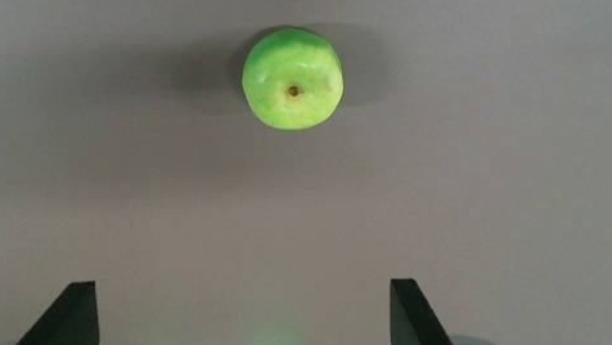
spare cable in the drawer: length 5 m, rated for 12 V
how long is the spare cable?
5 m

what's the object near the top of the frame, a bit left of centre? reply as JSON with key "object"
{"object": "apple"}

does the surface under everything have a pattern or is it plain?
It's a plain greyish surface with no printed pattern, just some soft shadows.

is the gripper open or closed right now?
The gripper is open, with its two fingers spread well apart.

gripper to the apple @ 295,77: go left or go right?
Right.

